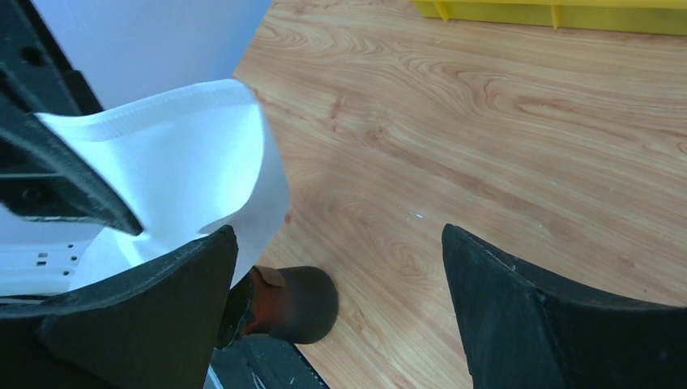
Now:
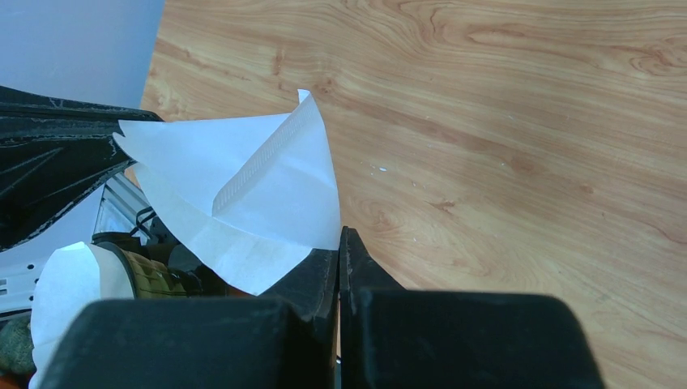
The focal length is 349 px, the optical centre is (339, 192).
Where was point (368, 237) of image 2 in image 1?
[394, 280]
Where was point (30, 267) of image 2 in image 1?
[70, 246]
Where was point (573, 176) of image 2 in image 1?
[614, 247]
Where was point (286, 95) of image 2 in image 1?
[338, 136]
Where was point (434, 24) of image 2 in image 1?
[487, 92]
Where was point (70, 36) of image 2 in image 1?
[162, 62]
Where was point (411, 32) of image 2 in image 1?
[464, 97]
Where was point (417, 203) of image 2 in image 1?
hidden
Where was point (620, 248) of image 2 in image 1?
hidden
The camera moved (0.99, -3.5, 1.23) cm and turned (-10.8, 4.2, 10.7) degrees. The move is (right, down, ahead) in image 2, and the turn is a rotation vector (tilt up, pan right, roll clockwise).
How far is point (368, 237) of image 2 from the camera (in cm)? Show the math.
Match in image 1: (394, 280)
Lens distortion: small
With the camera's turn undone = (394, 280) rotated by (10.8, -4.2, -10.7) degrees = (376, 203)
Shift in y = 203 - 237 = -34 px
Pixels from centre = 203 - 192 = 11 px
Depth = (focal length * move down - pixels from centre * move ahead) / shift = (349 * (-3.5) - 11 * 1.23) / (-34) = (-1221.5 - 13.53) / (-34) = -1235.03 / (-34) = 36.3 cm
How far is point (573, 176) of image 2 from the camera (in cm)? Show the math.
Match in image 1: (614, 247)
Lens distortion: small
With the camera's turn undone = (614, 247) rotated by (10.8, -4.2, -10.7) degrees = (574, 133)
Shift in y = 133 - 176 = -43 px
Pixels from centre = 133 - 192 = -59 px
Depth = (focal length * move down - pixels from centre * move ahead) / shift = (349 * (-3.5) - (-59) * 1.23) / (-43) = (-1221.5 - (-72.57)) / (-43) = -1148.93 / (-43) = 26.7 cm
